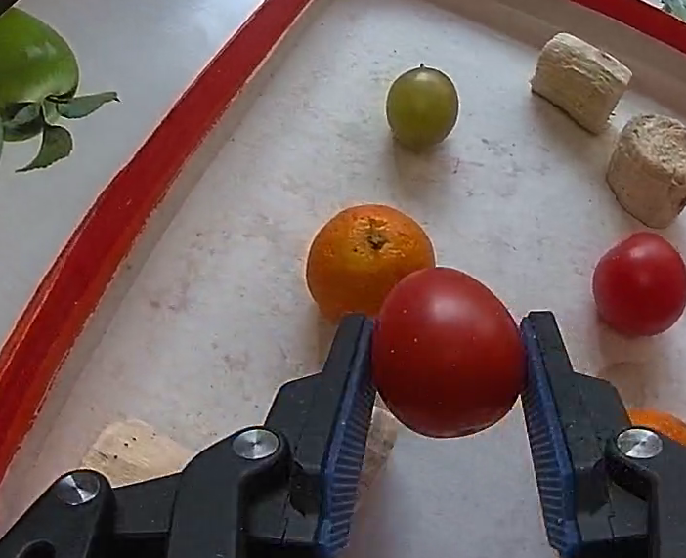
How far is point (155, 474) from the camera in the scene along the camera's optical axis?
12.7 cm

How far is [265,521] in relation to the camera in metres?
0.078

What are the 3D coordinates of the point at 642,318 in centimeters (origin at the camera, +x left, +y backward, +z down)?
(-9.0, -16.8, 1.5)

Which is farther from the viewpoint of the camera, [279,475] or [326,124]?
[326,124]

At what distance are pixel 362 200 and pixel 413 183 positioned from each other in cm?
2.0

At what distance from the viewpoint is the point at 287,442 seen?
0.088 metres

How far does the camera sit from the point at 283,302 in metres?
0.179

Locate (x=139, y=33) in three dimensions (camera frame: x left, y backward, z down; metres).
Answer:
(0.085, -0.217, -0.093)

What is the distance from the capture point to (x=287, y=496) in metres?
0.082

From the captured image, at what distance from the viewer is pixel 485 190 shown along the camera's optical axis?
20.4 centimetres

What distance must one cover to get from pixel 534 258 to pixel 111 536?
0.521ft

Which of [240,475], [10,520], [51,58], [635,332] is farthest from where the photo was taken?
[51,58]

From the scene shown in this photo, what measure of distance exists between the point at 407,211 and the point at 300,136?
1.83 inches

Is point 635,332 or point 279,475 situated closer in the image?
point 279,475

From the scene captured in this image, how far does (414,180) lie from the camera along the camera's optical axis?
20.3 cm

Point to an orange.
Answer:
(660, 428)

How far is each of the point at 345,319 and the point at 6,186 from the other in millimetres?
137

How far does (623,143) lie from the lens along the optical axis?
194 mm
